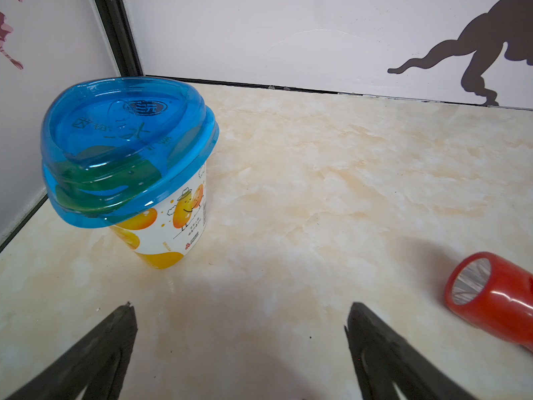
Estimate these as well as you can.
If the image were rotated 180 degrees in its own plane, which side of the blue-lidded jar at (129, 132) would the red flashlight at (493, 293) be on, left or right?
left
Suppose the blue-lidded jar at (129, 132) is centered in the frame; which way should the camera turn to center the red flashlight at (493, 293) instead, right or left?
right
